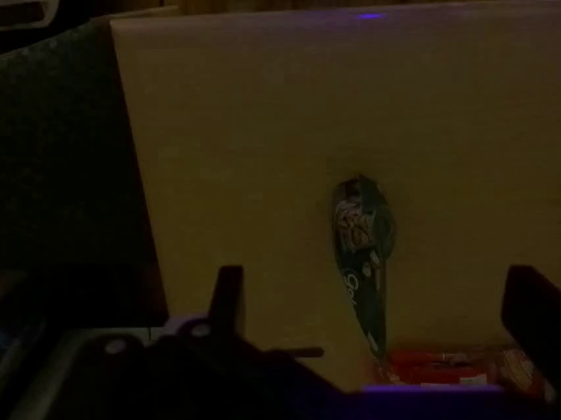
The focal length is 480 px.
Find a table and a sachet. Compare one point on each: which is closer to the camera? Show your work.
Table: at (258, 118), depth ≈ 50.7 cm
Sachet: at (361, 262), depth ≈ 44.8 cm
Depths: 44.8 < 50.7
Closer: sachet
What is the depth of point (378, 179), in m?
0.53
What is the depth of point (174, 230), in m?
0.57
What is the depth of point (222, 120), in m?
0.51
